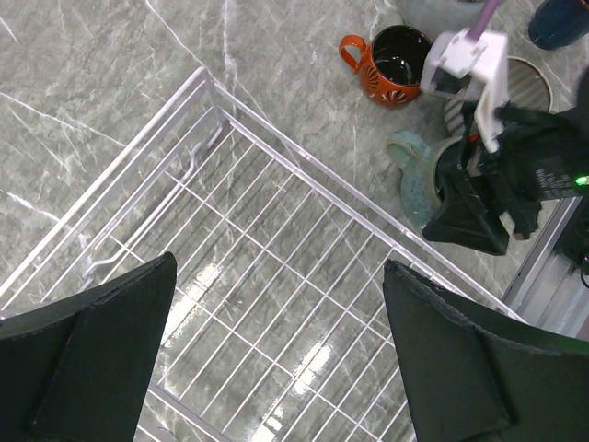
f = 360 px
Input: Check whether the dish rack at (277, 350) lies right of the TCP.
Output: No.
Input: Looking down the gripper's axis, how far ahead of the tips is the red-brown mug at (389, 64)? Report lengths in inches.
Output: 14 inches.
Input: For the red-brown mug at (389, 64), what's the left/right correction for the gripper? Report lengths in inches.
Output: 5 inches right.
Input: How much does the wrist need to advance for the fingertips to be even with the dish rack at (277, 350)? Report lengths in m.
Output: 0.07 meters.
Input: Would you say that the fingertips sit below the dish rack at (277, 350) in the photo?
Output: No.
